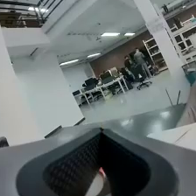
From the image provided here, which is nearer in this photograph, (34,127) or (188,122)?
(188,122)

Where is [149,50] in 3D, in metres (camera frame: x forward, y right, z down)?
(5.046, 2.171, -1.951)

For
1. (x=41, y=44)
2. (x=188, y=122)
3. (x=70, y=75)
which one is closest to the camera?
(x=188, y=122)

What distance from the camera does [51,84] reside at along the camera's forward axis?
4438 mm

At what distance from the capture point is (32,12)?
10.657ft

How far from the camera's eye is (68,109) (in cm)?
475.7

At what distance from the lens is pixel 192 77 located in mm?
1571

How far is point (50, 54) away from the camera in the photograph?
462.1 centimetres

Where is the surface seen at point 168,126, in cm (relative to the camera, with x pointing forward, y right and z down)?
(175.4, 97.8, 43.4)

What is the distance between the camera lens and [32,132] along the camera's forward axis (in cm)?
101.7

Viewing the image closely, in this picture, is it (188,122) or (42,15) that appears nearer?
(188,122)

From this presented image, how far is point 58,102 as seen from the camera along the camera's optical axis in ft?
14.788

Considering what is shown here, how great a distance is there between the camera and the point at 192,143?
380mm

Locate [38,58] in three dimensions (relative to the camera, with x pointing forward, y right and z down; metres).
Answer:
(4.238, -2.074, -1.310)

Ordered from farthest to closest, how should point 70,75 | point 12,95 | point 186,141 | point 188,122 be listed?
point 70,75
point 12,95
point 188,122
point 186,141

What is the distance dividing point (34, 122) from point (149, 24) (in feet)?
6.539

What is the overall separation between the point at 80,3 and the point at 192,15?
5.348m

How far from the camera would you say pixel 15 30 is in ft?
8.044

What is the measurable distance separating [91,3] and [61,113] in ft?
11.559

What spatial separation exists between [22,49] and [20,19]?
904mm

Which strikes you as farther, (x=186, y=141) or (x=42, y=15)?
(x=42, y=15)

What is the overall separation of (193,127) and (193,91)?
343 millimetres

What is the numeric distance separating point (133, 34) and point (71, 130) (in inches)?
173.49
